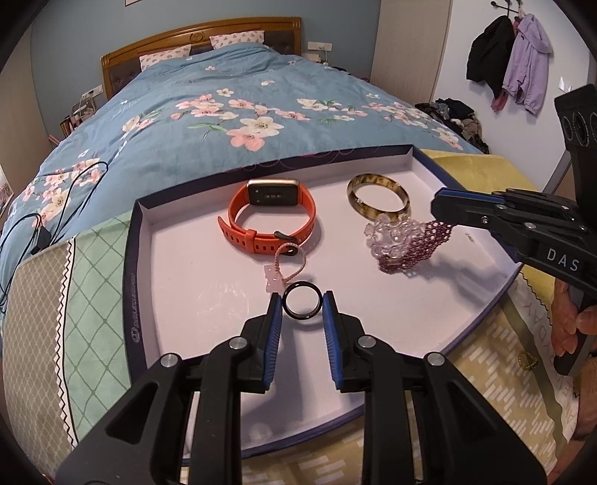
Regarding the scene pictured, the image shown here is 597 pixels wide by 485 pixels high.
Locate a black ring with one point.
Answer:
(301, 306)

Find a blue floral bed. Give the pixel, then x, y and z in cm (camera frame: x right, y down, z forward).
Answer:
(243, 112), at (-14.0, -30.9, 48.2)

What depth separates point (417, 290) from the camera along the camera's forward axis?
149 millimetres

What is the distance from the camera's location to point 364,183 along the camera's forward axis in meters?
0.222

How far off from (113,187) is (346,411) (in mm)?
436

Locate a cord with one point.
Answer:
(276, 282)

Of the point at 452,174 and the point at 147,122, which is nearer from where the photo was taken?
the point at 452,174

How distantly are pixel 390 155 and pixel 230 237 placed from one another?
19.3cm

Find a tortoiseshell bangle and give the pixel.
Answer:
(379, 196)

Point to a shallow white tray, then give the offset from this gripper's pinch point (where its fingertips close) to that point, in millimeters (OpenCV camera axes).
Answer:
(194, 299), offset (-70, 4, 6)

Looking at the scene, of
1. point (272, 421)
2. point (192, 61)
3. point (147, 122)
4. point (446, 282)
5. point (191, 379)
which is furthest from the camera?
point (192, 61)

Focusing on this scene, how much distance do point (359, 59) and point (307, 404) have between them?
9.007 ft

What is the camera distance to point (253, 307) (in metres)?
0.137

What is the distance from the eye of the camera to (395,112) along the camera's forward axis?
668 millimetres

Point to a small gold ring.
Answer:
[526, 360]

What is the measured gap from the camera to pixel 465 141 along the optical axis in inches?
23.66

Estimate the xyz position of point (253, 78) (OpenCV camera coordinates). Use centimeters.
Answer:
(-23.1, -78.3, 89.7)

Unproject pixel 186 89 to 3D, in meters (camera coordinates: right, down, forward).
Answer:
(-0.406, -0.534, 0.611)

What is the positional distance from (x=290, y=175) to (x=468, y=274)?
18.3cm

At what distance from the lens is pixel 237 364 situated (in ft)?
0.232

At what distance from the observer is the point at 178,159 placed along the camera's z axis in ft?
1.104

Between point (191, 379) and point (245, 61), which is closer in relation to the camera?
point (191, 379)

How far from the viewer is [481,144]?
1.114 meters
